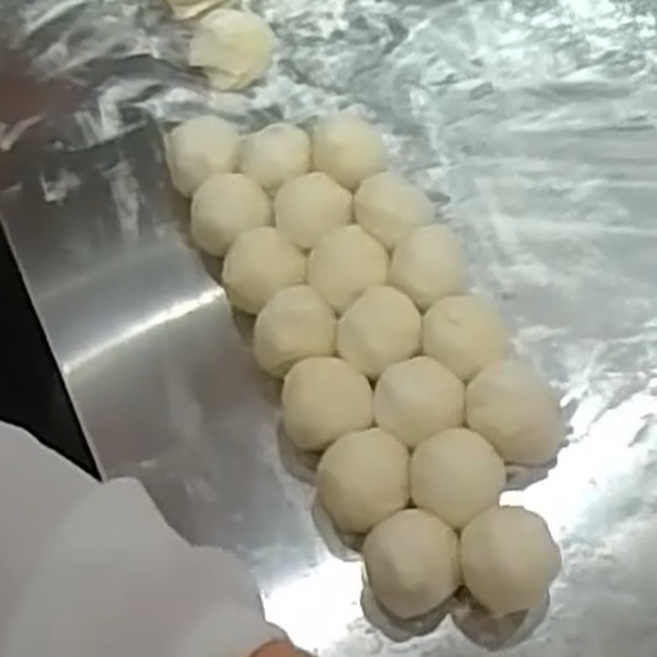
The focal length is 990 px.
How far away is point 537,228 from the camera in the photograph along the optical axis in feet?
1.832

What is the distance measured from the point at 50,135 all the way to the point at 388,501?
0.327 m

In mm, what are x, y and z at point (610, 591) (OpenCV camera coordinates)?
(129, 119, 455)

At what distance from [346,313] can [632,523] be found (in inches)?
6.65

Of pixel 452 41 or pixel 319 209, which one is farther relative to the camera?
pixel 452 41

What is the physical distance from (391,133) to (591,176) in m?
0.122

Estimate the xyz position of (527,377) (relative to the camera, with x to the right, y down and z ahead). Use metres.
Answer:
(0.093, 0.022, 0.462)

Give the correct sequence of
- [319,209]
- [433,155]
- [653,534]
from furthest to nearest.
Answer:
[433,155]
[319,209]
[653,534]

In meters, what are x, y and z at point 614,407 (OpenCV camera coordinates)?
(0.144, 0.040, 0.498)

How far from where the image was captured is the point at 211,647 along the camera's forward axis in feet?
0.909

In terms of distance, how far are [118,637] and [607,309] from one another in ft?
1.127

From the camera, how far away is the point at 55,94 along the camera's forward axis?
631 mm

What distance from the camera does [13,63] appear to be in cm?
65.1

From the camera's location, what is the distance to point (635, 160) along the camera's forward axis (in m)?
0.579

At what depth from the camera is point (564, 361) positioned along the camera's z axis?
0.517 meters

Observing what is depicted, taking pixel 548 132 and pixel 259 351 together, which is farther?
pixel 548 132

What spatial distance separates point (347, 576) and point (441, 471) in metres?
0.070

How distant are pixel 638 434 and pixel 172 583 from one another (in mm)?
287

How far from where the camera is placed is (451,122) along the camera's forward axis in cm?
60.4

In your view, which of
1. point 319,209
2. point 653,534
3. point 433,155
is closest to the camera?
point 653,534

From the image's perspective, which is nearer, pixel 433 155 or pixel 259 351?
pixel 259 351

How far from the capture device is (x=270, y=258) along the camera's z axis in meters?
0.513

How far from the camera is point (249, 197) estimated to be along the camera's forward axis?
0.538 meters
